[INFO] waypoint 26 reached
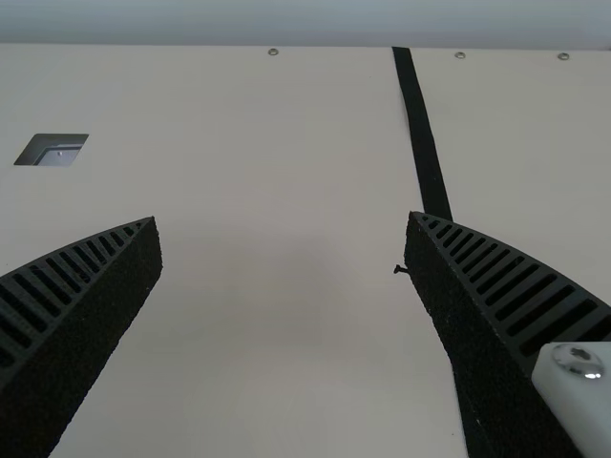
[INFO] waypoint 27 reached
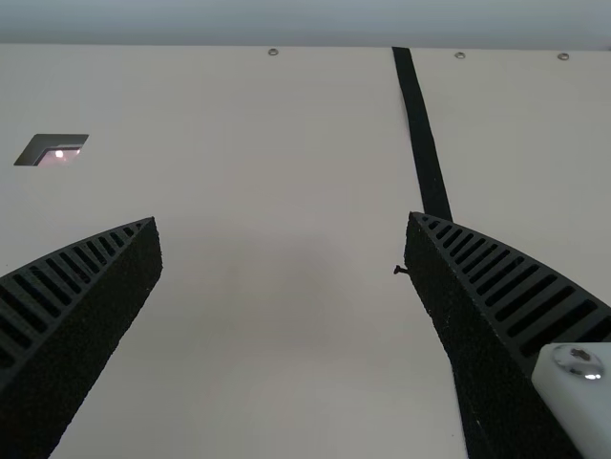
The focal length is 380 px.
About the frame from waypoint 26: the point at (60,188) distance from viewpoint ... 0.368 m.
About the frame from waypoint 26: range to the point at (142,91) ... 0.468 m.
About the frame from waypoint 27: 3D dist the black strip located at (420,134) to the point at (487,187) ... 0.094 m.
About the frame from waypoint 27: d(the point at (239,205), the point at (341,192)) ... 0.098 m.
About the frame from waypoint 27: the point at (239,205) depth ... 0.355 m.
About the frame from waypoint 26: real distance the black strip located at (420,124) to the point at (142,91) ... 0.343 m.
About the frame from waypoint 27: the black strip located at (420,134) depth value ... 0.415 m.
